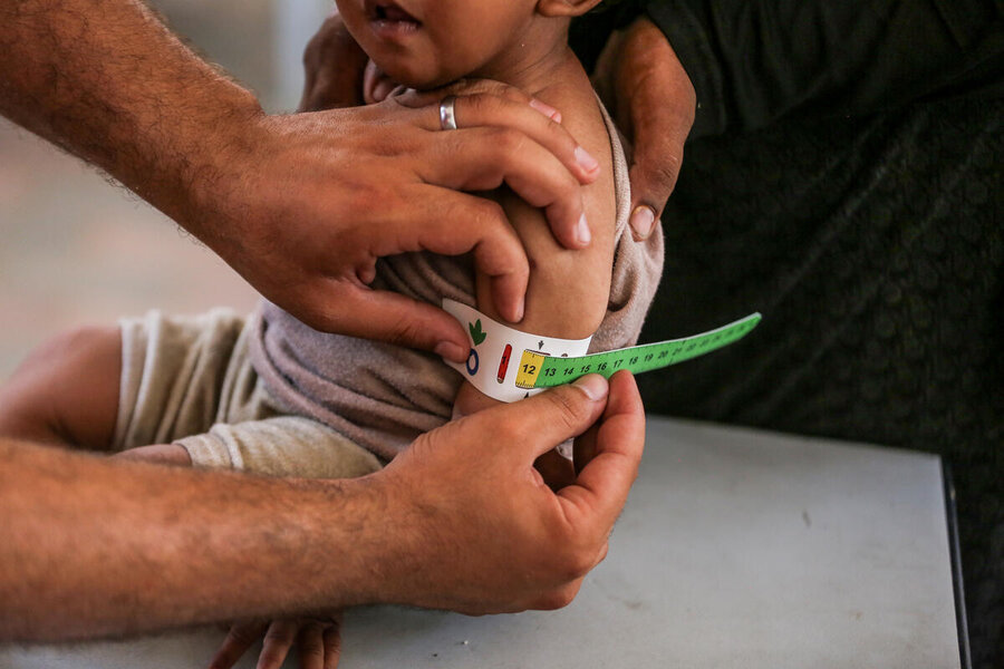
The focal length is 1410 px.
Edge to edge, the muac measuring tape spans 22 millimetres.
